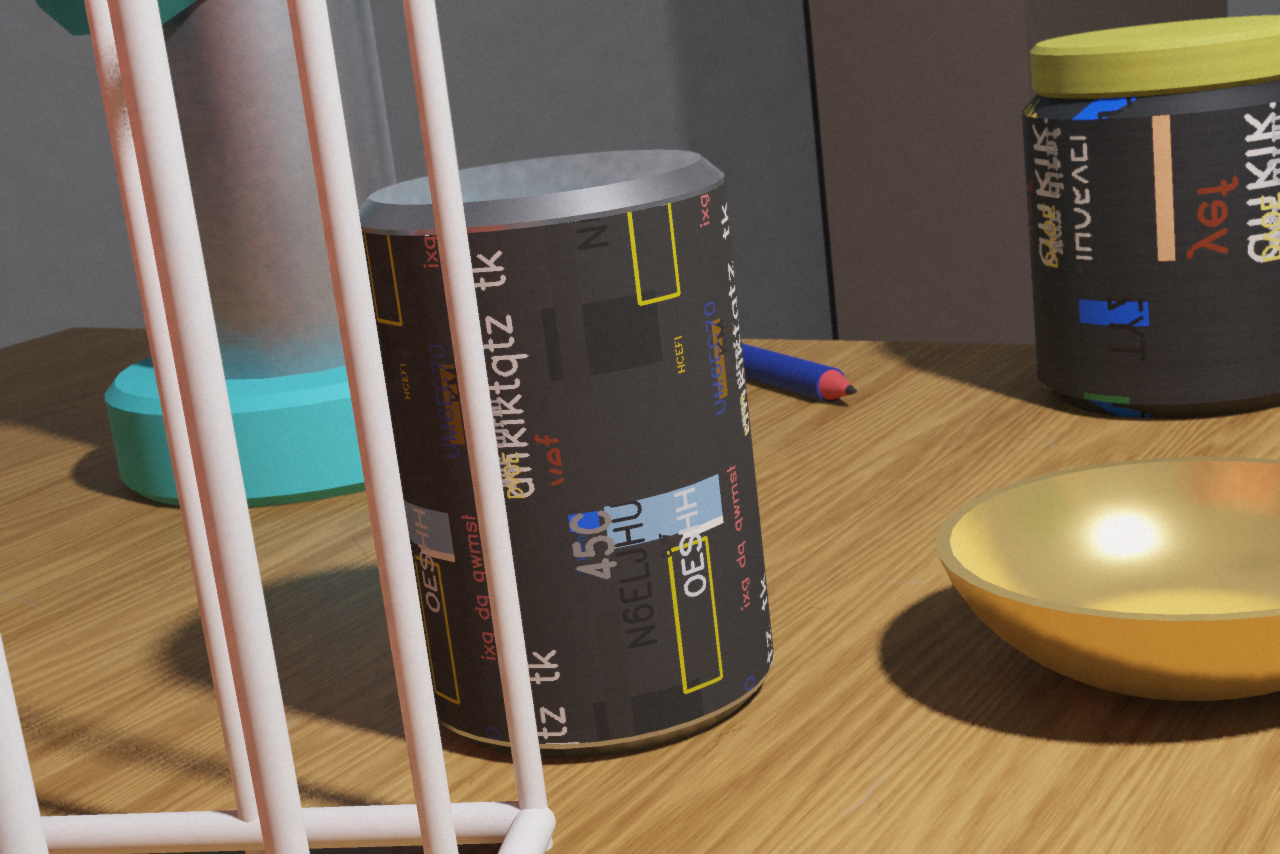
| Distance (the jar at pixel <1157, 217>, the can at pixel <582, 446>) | 247 mm. |
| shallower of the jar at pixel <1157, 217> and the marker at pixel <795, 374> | The jar. |
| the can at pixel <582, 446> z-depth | 328 mm. |
